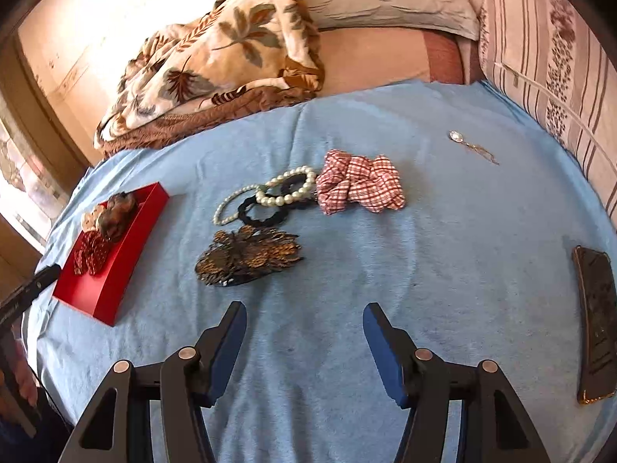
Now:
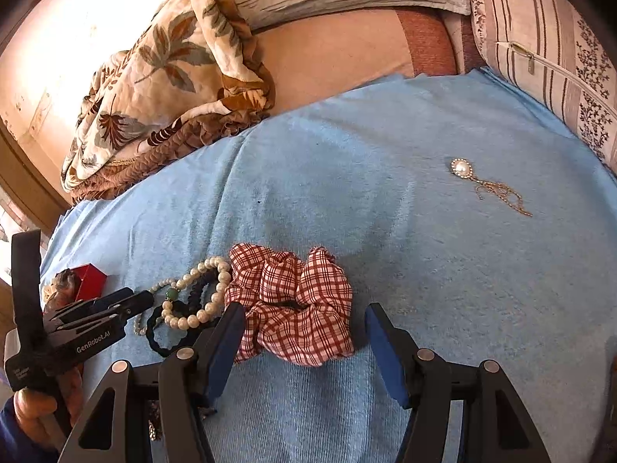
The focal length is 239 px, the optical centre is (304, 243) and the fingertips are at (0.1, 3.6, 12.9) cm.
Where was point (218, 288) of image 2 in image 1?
[308, 181]
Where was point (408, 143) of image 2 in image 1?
[426, 121]
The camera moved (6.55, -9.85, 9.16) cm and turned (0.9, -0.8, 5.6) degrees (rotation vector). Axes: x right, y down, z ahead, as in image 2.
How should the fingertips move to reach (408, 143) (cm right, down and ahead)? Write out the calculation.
In image 1: (426, 121)
Lens distortion: too large to triangulate
Depth ≈ 19.9 cm
Right of the camera ≈ 10.0 cm
Down from the camera ≈ -9.7 cm
Offset = (right, down, depth) − fingertips = (10.0, -9.7, 19.9) − (0.1, 3.6, 12.9) = (9.9, -13.3, 7.0) cm
Between the fingers? no
